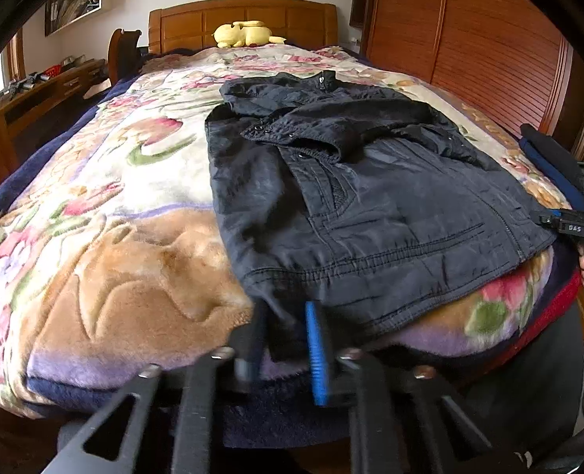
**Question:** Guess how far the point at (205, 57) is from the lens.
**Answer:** 107 centimetres

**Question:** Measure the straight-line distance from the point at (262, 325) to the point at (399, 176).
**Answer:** 19 centimetres

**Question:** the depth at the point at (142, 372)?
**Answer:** 6 centimetres

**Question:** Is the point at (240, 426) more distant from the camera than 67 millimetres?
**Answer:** Yep

